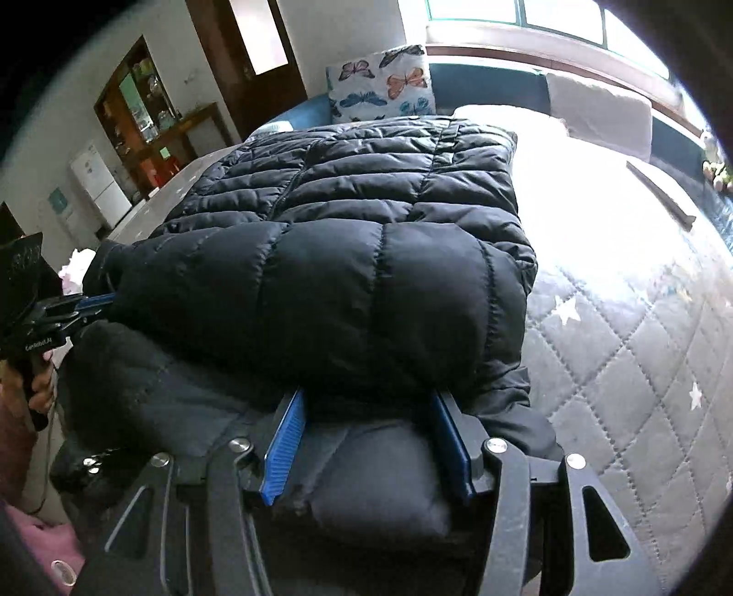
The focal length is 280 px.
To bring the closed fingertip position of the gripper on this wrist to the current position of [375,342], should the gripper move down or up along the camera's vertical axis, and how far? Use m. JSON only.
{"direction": "up", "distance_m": 0.026}

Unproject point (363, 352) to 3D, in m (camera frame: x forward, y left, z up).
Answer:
(0.104, 0.002, -0.014)

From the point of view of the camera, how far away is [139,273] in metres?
0.131

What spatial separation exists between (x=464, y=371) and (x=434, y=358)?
1.4 cm

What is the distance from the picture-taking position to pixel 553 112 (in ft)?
2.970

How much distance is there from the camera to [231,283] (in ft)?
0.374

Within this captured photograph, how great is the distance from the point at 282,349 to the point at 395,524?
3.09 inches

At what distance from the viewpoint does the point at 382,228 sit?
4.71 inches

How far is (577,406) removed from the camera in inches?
5.03

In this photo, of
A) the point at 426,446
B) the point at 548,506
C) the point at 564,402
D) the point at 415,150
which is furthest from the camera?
the point at 415,150

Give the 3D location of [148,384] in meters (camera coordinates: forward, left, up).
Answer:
(0.109, 0.114, -0.037)

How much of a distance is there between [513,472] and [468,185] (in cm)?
17.7

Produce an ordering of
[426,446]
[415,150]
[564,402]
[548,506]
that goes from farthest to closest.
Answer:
[415,150] → [564,402] → [426,446] → [548,506]

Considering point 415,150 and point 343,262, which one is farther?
point 415,150

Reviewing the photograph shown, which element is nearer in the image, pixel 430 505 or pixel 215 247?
pixel 430 505

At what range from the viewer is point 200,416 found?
10.5cm

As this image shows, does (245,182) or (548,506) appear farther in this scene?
(245,182)

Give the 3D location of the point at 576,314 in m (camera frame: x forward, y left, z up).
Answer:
(0.160, -0.148, 0.000)

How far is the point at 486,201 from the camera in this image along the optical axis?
167 millimetres

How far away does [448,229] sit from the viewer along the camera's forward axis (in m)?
0.119

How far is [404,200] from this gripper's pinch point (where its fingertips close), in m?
0.130

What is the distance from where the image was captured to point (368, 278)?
0.339 feet

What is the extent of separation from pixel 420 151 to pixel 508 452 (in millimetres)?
248

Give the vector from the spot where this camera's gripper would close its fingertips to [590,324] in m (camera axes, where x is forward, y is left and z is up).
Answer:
(0.024, -0.156, 0.029)

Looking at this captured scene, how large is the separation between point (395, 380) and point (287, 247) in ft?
0.231

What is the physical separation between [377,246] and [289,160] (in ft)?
0.766

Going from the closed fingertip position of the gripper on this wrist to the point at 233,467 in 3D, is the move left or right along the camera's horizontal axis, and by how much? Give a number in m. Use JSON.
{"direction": "left", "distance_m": 0.038}
